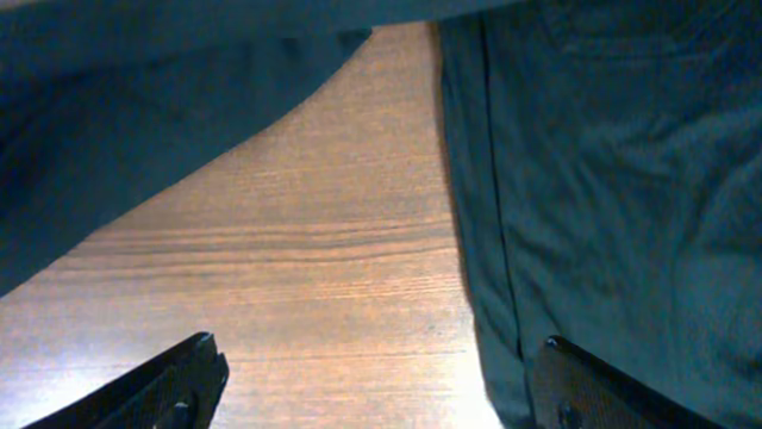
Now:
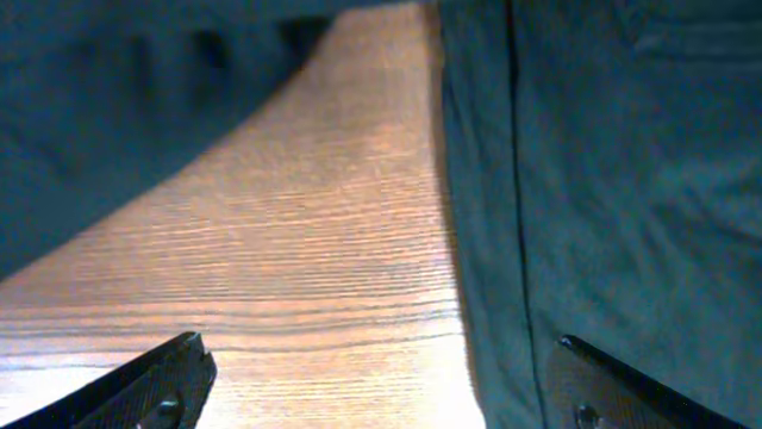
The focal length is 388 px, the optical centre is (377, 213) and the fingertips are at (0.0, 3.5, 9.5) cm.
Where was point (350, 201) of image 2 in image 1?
[379, 152]
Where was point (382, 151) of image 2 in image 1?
[402, 118]
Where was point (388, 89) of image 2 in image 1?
[406, 79]
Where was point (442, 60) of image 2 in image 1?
[441, 60]
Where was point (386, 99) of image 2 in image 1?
[404, 85]
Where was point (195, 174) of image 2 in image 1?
[273, 134]
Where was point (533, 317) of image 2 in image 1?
[505, 231]
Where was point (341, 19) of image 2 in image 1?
[375, 33]
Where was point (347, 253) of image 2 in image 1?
[376, 188]
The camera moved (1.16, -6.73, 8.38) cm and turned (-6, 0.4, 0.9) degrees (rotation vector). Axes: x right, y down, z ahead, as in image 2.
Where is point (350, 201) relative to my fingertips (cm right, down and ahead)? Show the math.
Same point in image 1: (379, 152)
Lens distortion: small
Corrected for the turn = (379, 152) rotated by (6, -0.4, -0.9) degrees = (375, 110)
Parallax in y = 110 - 201 = -91 px
Pixels from centre = 110 - 213 = -103 px
Depth = (focal length × move down - pixels from centre × move ahead) / parallax = (388 × (-6.73) - (-103) × 8.38) / (-91) = (-2611.24 - (-863.14)) / (-91) = -1748.1 / (-91) = 19.2 cm
Right of the camera = (x - centre x) × depth / focal length = (350 - 377) × 19.2 / 388 = -1.3 cm
Down from the camera = (y - centre y) × depth / focal length = (201 - 213) × 19.2 / 388 = -0.6 cm
Offset = (right, down, depth) - fingertips = (-1.3, -0.6, 19.2) - (0.0, 3.5, 9.5) = (-1.3, -4.1, 9.7) cm
Between the fingers? no
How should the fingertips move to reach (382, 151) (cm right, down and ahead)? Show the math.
Same point in image 1: (402, 118)
Lens distortion: small
Corrected for the turn = (402, 118) rotated by (6, -0.4, -0.9) degrees = (398, 73)
Parallax in y = 73 - 151 = -78 px
Pixels from centre = 73 - 213 = -140 px
Depth = (focal length × move down - pixels from centre × move ahead) / parallax = (388 × (-6.73) - (-140) × 8.38) / (-78) = (-2611.24 - (-1173.2)) / (-78) = -1438.04 / (-78) = 18.4 cm
Right of the camera = (x - centre x) × depth / focal length = (382 - 377) × 18.4 / 388 = 0.2 cm
Down from the camera = (y - centre y) × depth / focal length = (151 - 213) × 18.4 / 388 = -2.9 cm
Offset = (right, down, depth) - fingertips = (0.2, -2.9, 18.4) - (0.0, 3.5, 9.5) = (0.2, -6.4, 8.9) cm
Between the fingers? no
